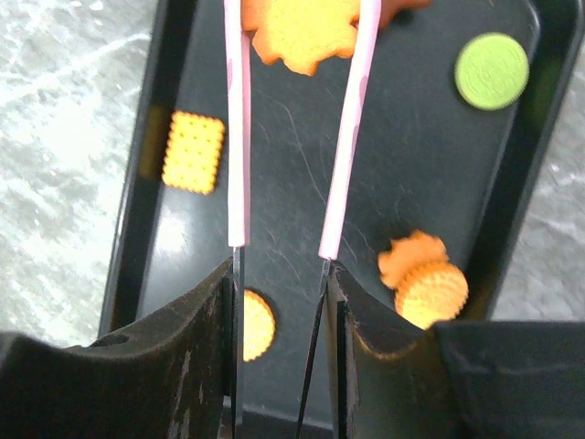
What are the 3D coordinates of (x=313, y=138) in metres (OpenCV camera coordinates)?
(0.013, -0.052, 0.256)

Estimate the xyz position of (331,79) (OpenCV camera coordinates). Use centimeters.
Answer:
(2.5, -8.9, 25.0)

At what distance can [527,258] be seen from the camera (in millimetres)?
265

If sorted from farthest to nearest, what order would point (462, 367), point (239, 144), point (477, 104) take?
point (477, 104)
point (239, 144)
point (462, 367)

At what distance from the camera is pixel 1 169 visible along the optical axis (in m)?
0.265

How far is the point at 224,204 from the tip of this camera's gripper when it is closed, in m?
0.125

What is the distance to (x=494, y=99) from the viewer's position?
0.242 meters

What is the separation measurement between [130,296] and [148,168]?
0.283 ft

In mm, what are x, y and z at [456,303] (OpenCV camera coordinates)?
(106, 54, 254)

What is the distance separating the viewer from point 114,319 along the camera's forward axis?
0.256 metres

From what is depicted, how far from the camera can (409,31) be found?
0.801 ft

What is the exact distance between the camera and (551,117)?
8.95 inches

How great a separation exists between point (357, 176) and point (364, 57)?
5.18 inches

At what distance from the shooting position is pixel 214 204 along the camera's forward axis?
264 millimetres

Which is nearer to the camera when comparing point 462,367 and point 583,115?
point 462,367

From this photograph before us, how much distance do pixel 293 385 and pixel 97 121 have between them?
0.735 ft

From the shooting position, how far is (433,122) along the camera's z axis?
253 mm

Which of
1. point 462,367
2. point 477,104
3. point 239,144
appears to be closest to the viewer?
point 462,367

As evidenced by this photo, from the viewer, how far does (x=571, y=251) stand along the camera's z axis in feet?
0.866

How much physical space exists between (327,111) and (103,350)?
0.216 metres

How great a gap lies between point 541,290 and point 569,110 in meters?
0.121

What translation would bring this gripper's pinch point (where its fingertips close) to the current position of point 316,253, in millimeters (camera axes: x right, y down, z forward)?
(19, 5, 118)

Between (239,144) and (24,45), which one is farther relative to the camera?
(24,45)

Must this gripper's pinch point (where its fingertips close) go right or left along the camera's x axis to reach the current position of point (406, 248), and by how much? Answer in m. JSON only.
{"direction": "right", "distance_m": 0.073}

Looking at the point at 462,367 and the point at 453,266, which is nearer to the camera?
the point at 462,367

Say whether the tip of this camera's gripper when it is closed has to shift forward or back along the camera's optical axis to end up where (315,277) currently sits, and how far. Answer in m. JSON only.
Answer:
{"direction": "forward", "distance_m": 0.121}

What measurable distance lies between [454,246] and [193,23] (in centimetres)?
22.2
